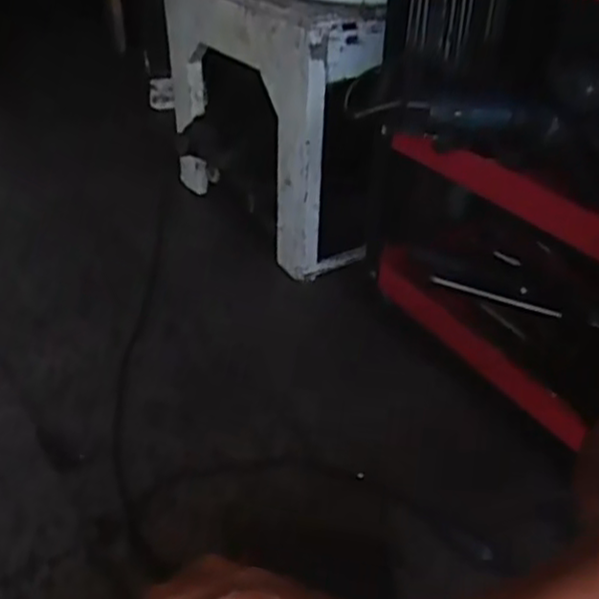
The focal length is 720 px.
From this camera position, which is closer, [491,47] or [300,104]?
[491,47]

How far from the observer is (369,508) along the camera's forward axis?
33.22 inches

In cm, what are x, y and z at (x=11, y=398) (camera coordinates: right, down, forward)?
(-41.5, 14.2, 100.0)

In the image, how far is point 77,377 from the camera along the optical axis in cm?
103.6

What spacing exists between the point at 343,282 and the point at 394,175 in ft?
0.604

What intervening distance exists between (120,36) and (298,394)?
5.759ft

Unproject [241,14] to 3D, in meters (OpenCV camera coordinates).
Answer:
(-0.097, -0.459, 1.208)

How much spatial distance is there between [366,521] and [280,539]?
10.2 cm

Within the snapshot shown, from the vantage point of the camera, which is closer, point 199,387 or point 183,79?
point 199,387

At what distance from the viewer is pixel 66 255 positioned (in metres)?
1.239

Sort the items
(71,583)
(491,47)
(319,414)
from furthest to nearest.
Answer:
(319,414) → (491,47) → (71,583)

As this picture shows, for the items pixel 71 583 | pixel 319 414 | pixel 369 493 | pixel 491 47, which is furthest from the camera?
pixel 319 414

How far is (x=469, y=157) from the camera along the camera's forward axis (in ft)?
2.908

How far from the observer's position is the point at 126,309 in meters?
1.197

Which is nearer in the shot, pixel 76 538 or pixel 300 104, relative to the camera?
pixel 76 538

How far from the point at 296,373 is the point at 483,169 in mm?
395

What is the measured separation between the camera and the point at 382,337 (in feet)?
3.436

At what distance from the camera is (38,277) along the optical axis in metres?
1.196

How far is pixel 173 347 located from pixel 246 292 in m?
0.152

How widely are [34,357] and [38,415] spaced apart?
0.128m

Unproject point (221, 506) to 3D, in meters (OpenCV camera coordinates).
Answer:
(-0.095, 0.254, 0.862)

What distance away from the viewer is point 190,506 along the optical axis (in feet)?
2.837

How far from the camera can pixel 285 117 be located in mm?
1186
